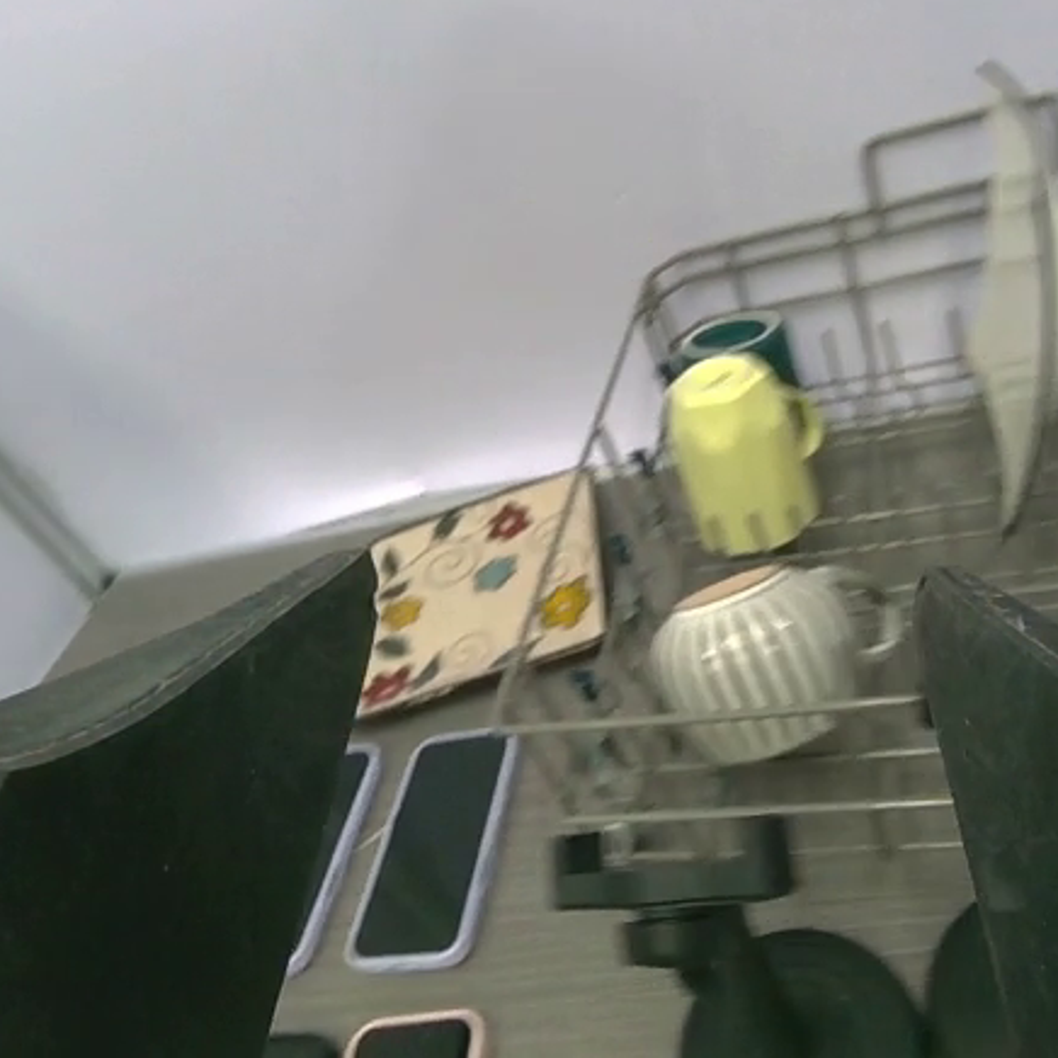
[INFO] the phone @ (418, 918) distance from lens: 525 mm
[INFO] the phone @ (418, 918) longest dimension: 147 mm
